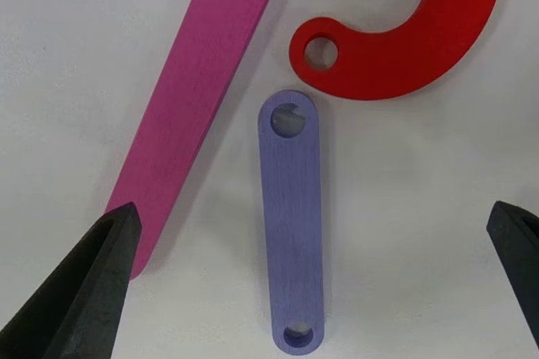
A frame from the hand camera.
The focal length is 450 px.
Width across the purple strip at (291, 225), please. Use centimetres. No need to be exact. The width across the purple strip at (291, 225) works out to 2 centimetres.
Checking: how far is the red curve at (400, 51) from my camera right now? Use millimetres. The camera is separated from the red curve at (400, 51) by 126 millimetres.
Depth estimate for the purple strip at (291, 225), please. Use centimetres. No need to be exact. The z-distance from the camera to the purple strip at (291, 225) is 14 centimetres.
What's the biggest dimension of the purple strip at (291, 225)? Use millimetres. Measured end to end, the purple strip at (291, 225) is approximately 88 millimetres.
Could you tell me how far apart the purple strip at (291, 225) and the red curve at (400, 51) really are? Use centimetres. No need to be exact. The segment joining the purple strip at (291, 225) and the red curve at (400, 51) has a length of 6 centimetres.
